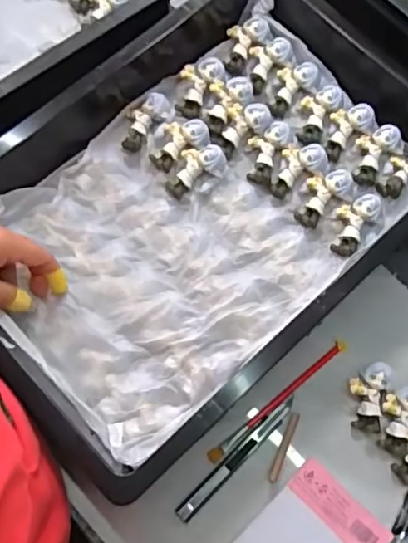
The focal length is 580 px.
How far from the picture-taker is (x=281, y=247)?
533mm

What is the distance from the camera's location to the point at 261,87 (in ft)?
1.964

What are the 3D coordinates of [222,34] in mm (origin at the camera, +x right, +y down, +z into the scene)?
(21, -246, 621)

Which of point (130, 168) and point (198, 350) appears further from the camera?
point (130, 168)

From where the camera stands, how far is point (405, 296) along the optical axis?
0.548 meters

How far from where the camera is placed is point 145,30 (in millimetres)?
561

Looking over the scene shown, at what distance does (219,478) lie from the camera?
19.54 inches

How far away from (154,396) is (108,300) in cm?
9.6

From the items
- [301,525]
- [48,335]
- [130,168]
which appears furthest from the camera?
[130,168]

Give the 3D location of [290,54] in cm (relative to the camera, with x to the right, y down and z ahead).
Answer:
(8.8, -21.8, 59.4)

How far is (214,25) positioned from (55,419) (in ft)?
1.409

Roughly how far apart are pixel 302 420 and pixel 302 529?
9.2cm

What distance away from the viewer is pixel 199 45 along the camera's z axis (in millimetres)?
623

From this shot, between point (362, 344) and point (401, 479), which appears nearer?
point (401, 479)

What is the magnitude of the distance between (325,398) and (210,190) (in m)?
0.223

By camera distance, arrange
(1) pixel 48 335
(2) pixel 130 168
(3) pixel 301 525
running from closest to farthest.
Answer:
(3) pixel 301 525
(1) pixel 48 335
(2) pixel 130 168

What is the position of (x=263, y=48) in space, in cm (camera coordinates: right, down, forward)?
(6.2, -22.4, 59.7)

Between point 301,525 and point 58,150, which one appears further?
point 58,150

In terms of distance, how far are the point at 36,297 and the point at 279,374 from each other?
0.231 metres

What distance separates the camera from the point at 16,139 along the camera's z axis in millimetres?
538

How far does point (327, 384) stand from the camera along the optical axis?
20.47 inches

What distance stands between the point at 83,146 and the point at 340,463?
1.288 feet

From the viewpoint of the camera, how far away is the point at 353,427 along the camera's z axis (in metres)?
0.505
